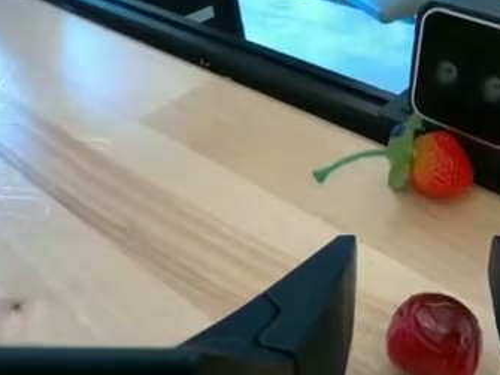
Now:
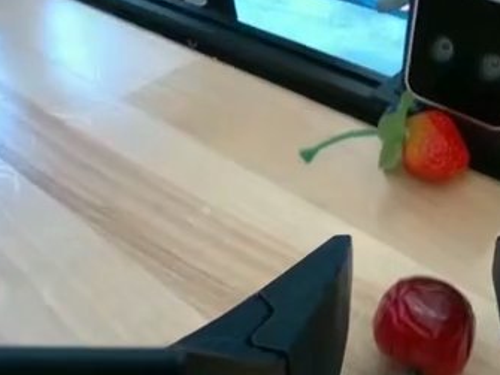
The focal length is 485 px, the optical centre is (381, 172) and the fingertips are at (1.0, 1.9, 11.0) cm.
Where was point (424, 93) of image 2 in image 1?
[430, 114]
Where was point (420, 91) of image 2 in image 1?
[426, 112]
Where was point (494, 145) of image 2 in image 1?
[497, 162]
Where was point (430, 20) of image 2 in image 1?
[434, 45]
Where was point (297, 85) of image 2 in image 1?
[307, 105]
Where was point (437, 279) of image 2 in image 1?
[446, 296]
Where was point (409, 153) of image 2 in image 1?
[417, 172]
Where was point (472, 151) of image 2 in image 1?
[476, 169]
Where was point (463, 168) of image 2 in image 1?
[468, 185]
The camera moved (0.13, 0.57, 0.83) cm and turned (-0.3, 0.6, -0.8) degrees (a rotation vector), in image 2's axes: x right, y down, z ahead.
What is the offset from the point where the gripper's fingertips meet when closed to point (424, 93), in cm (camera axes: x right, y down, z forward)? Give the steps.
Match in image 1: (430, 114)
Lens distortion: small
With the camera's turn undone = (430, 114) rotated by (0.3, -0.6, 0.8) degrees = (426, 112)
Shift in y = 112 − 93 = 19 px
Pixels from centre = 112 − 172 = -60 px
Depth = (focal length × move down − pixels from centre × move ahead) ÷ shift = (485 × 0.57 − (-60) × 0.83) ÷ 19 = (276.45 − (-49.8)) ÷ 19 = 326.25 ÷ 19 = 17.2 cm
Right of the camera = (x − centre x) × depth ÷ focal length = (424 − 381) × 17.2 ÷ 485 = 1.5 cm
Down from the camera = (y − centre y) × depth ÷ focal length = (93 − 172) × 17.2 ÷ 485 = -2.8 cm
Offset = (right, down, depth) − fingertips = (1.5, -2.8, 17.2) − (1.0, 1.9, 11.0) = (0.5, -4.7, 6.2) cm
Between the fingers? no
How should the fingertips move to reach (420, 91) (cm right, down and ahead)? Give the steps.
Match in image 1: (426, 112)
Lens distortion: small
With the camera's turn undone = (426, 112) rotated by (0.3, -0.6, 0.8) degrees = (422, 110)
Shift in y = 110 − 91 = 19 px
Pixels from centre = 110 − 172 = -62 px
Depth = (focal length × move down − pixels from centre × move ahead) ÷ shift = (485 × 0.57 − (-62) × 0.83) ÷ 19 = (276.45 − (-51.46)) ÷ 19 = 327.91 ÷ 19 = 17.3 cm
Right of the camera = (x − centre x) × depth ÷ focal length = (420 − 381) × 17.3 ÷ 485 = 1.4 cm
Down from the camera = (y − centre y) × depth ÷ focal length = (91 − 172) × 17.3 ÷ 485 = -2.9 cm
Offset = (right, down, depth) − fingertips = (1.4, -2.9, 17.3) − (1.0, 1.9, 11.0) = (0.4, -4.8, 6.3) cm
Between the fingers? no
